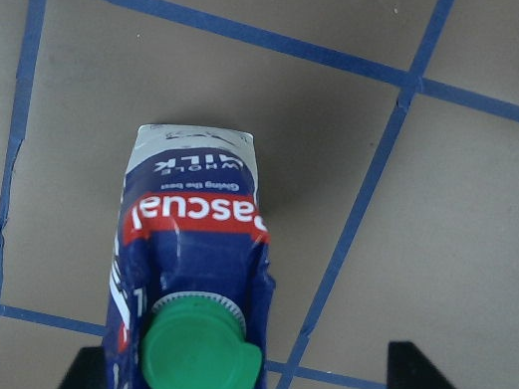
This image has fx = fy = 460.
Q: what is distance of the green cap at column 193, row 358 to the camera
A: about 5.2 inches
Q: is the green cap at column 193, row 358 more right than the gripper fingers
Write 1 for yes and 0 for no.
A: 0
